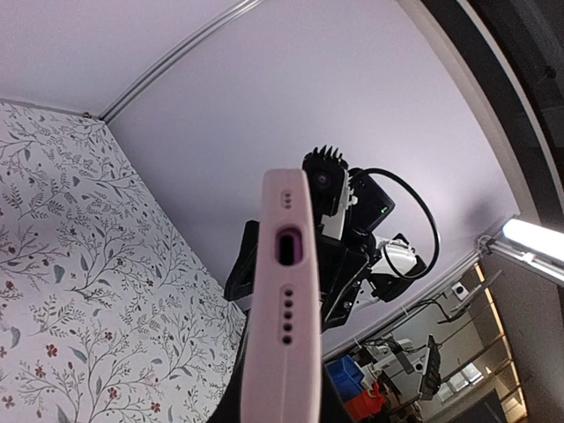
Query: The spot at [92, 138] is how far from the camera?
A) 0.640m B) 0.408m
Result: A
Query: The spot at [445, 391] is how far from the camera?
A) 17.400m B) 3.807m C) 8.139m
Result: B
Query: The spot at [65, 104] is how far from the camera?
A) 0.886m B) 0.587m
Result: B
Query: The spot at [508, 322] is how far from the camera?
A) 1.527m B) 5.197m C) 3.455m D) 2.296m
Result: C
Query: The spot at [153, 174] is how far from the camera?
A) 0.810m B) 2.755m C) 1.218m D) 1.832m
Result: A
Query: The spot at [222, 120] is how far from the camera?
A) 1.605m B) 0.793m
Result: B
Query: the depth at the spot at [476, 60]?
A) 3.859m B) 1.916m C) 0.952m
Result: B
